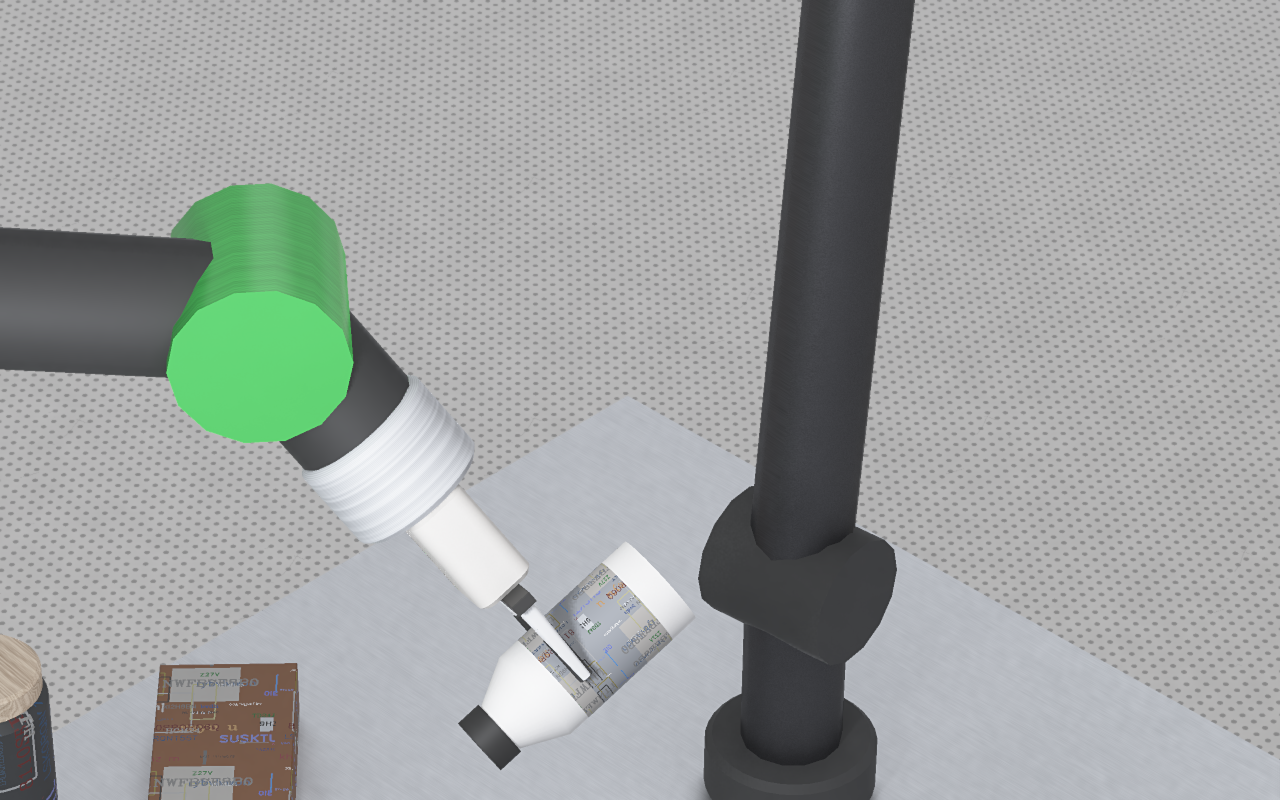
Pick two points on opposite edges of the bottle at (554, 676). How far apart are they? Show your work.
Actual size ~ 11.6 cm
Edge pixels: (479, 746), (662, 577)
Size in pixels = sqrt((662 - 479)**2 + (746 - 577)**2) = 249 px
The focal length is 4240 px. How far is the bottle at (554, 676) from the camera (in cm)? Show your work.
Depth = focal length * actual size / size in pixels = 4240 * 11.6 / 249 = 197.5 cm
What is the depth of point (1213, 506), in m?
4.05
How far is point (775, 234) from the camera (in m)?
4.43
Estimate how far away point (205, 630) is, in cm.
387.3
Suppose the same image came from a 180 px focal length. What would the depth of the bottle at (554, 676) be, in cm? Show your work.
Depth = focal length * actual size / size in pixels = 180 * 11.6 / 249 = 8.4 cm
